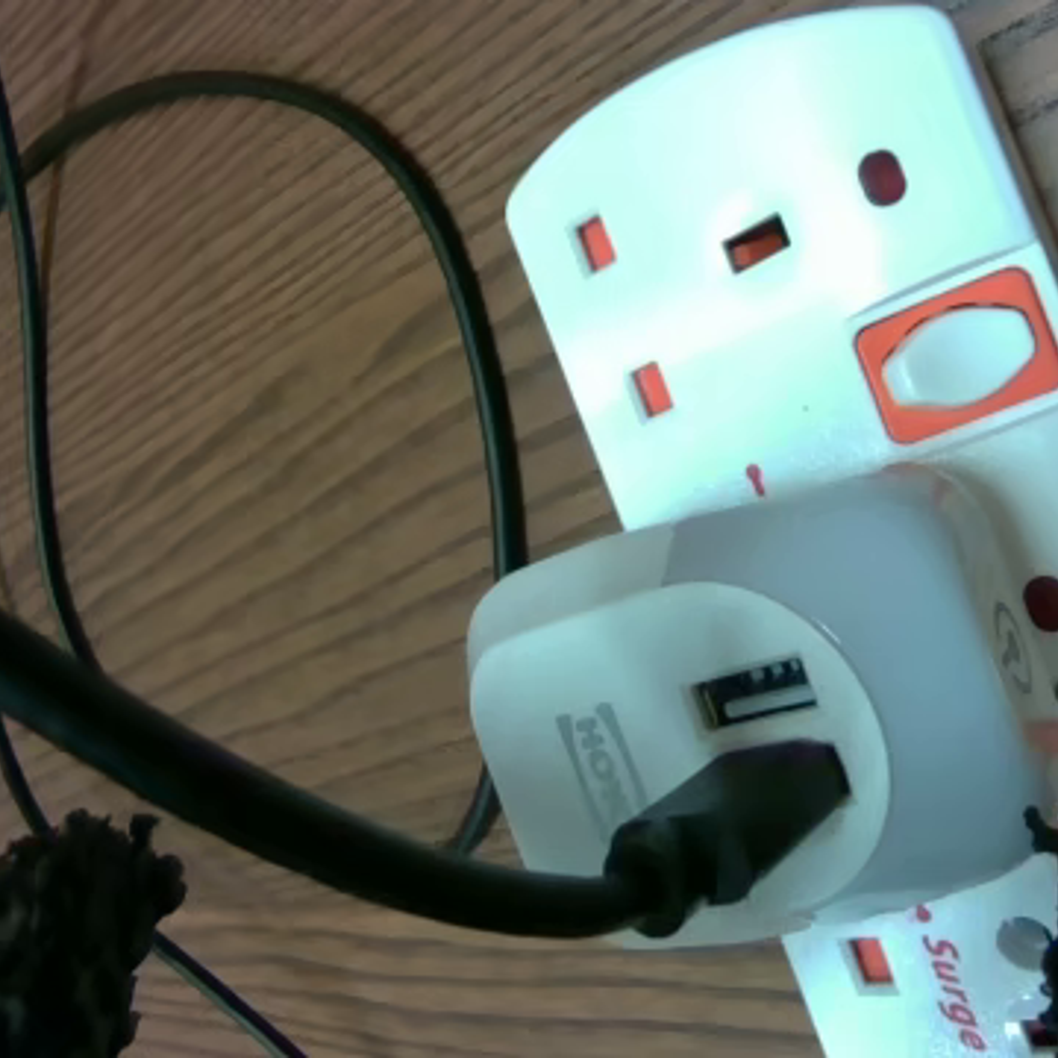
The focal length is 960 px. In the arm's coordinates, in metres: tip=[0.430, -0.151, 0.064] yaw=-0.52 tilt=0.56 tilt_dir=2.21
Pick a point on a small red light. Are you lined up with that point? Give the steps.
Small red light: at (880, 174)
Going straight down, the gripper lands at: (666, 822)
Gap right in the picture ≈ 0.010 m
Gap up in the picture ≈ 0.071 m
Picture right, in the arm's axes = (cos(yaw), sin(yaw)) = (cos(-0.52), sin(-0.52)) = (0.868, -0.497)
Picture up, in the arm's axes = (-sin(yaw), cos(yaw)) = (0.497, 0.868)
Move = gap right · picture right + gap up · picture up = 0.010 · (0.868, -0.497) + 0.071 · (0.497, 0.868) = (0.044, 0.057) m
Target = tip + move = (0.430, -0.151) + (0.044, 0.057) = (0.474, -0.094) m
Length of the move = √(0.044² + 0.057²) = 0.072 m
Lined up (within 0.02 m)? 0.072 ≥ 0.02, so no
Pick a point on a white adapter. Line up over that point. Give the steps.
White adapter: at (789, 618)
Going straight down, the gripper lands at: (666, 822)
Gap right in the picture ≈ 0.013 m
Gap up in the picture ≈ 0.026 m
Picture right, in the arm's axes = (cos(yaw), sin(yaw)) = (cos(-0.52), sin(-0.52)) = (0.868, -0.497)
Picture up, in the arm's axes = (-sin(yaw), cos(yaw)) = (0.497, 0.868)
Move = gap right · picture right + gap up · picture up = 0.013 · (0.868, -0.497) + 0.026 · (0.497, 0.868) = (0.024, 0.016) m
Target = tip + move = (0.430, -0.151) + (0.024, 0.016) = (0.454, -0.135) m
Length of the move = √(0.024² + 0.016²) = 0.029 m
Lined up to begin with (within 0.02 m)? 0.029 ≥ 0.02, so no
